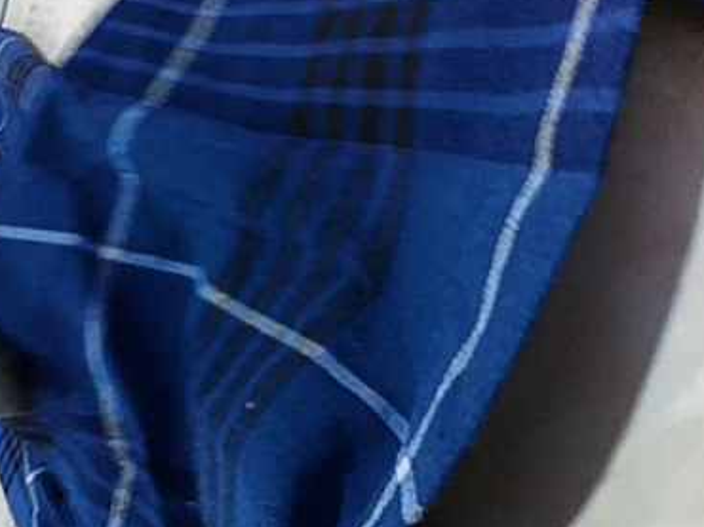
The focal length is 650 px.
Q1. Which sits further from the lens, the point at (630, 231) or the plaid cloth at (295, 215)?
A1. plaid cloth at (295, 215)

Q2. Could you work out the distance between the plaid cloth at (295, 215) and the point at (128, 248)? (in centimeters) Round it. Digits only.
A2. 5

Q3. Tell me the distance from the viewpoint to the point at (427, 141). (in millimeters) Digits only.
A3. 112

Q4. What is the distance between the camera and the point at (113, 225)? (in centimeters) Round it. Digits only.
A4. 15

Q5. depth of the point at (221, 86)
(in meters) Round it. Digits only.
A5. 0.15

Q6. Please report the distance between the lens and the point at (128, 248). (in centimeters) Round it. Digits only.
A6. 15

